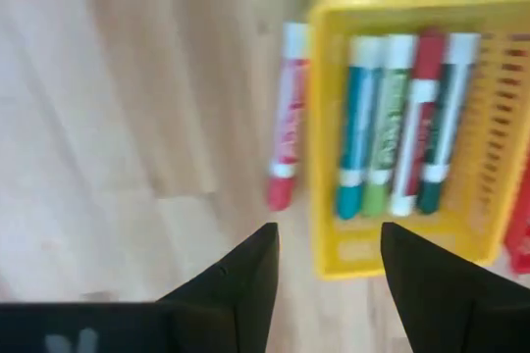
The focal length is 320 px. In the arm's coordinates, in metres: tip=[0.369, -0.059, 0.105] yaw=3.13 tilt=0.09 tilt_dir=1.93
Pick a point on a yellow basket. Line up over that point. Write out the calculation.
Yellow basket: pixel (495, 147)
Spot straight below the gripper: (310, 134)
Gap right in the image ≈ 0.104 m
Gap up in the image ≈ 0.002 m
Image right, in the arm's axes = (cos(yaw), sin(yaw)) = (cos(3.13), sin(3.13)) = (-1.000, 0.012)
Image up, in the arm's axes = (-sin(yaw), cos(yaw)) = (-0.012, -1.000)
Move = gap right × image right + gap up × image up = 0.104 × (-1.000, 0.012) + 0.002 × (-0.012, -1.000) = (-0.104, -0.001) m
New position = tip + move = (0.369, -0.059) + (-0.104, -0.001) = (0.265, -0.060) m
Length of the move = √((-0.104)² + (-0.001)²) = 0.104 m
Lined up to begin with (within 0.02 m)? 0.104 ≥ 0.02, so no
